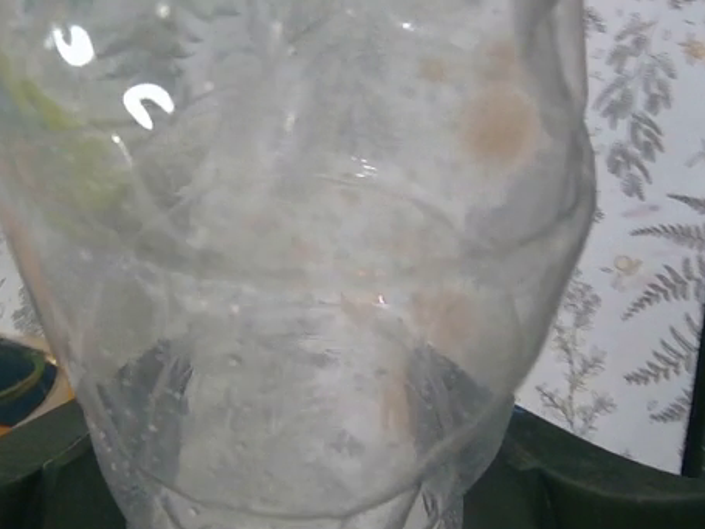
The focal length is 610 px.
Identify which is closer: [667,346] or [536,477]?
[536,477]

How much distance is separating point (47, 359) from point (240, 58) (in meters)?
0.237

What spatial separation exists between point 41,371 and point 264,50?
0.257m

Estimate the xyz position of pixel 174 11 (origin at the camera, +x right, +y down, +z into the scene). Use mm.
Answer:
(-116, -164, 391)

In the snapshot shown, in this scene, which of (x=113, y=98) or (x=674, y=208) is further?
(x=113, y=98)

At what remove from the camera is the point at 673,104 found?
0.329 meters

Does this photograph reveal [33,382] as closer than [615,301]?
Yes

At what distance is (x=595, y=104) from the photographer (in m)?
0.334

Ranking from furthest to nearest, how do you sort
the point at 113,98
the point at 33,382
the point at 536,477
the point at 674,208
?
the point at 113,98
the point at 674,208
the point at 33,382
the point at 536,477

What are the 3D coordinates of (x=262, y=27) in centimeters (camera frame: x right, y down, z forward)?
(-6.0, -15.8, 40.6)

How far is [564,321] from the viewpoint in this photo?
29.7 cm

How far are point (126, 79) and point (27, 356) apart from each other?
204mm

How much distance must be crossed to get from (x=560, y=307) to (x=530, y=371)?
0.114 feet

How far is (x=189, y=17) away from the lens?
0.393 metres

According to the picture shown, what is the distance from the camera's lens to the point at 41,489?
0.064 metres

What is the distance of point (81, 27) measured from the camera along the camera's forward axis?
1.215 ft

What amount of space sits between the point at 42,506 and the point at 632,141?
32.8cm

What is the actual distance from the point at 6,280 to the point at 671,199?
1.158ft

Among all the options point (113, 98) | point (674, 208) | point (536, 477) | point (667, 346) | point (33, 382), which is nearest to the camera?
point (536, 477)

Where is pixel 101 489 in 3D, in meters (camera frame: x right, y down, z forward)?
(-0.037, 0.033, 0.086)

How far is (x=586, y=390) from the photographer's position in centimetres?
28.7

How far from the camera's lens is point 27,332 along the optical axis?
1.025ft

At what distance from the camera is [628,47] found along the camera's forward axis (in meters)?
0.342
